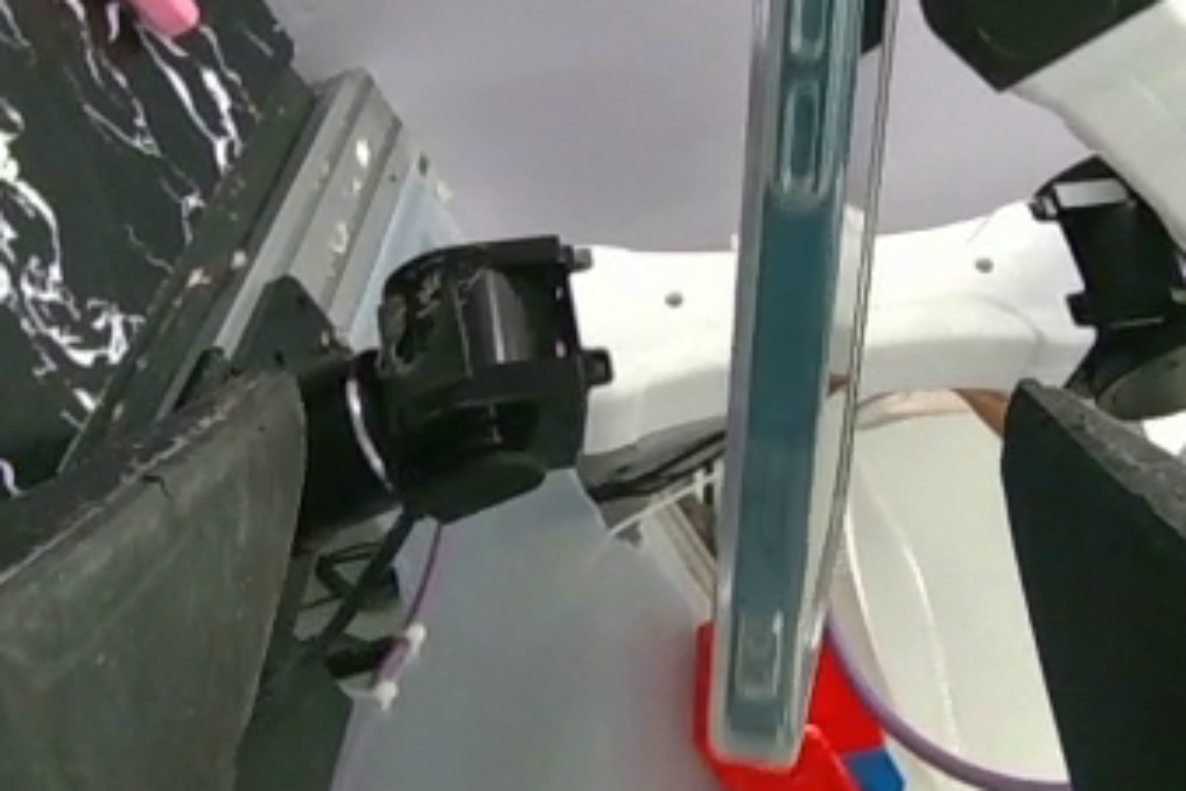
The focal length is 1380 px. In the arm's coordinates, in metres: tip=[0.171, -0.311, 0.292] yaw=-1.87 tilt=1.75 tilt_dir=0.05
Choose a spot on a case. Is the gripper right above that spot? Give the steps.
Case: pixel (806, 99)
Going straight down, the gripper lands at: (650, 412)
Gap right in the image ≈ -0.022 m, after correcting for the viewing angle (in raw pixels, the point is right of the landing spot)
Gap up in the image ≈ 0.005 m
Image right, in the arm's axes = (cos(yaw), sin(yaw)) = (cos(-1.87), sin(-1.87)) = (-0.295, -0.956)
Image up, in the arm's axes = (-sin(yaw), cos(yaw)) = (0.956, -0.295)
Move = gap right · image right + gap up · image up = -0.022 · (-0.295, -0.956) + 0.005 · (0.956, -0.295) = (0.011, 0.020) m
Target = tip + move = (0.171, -0.311) + (0.011, 0.020) = (0.182, -0.291) m
Length of the move = √(0.011² + 0.020²) = 0.023 m
Lined up (within 0.02 m)? 0.023 ≥ 0.02, so no
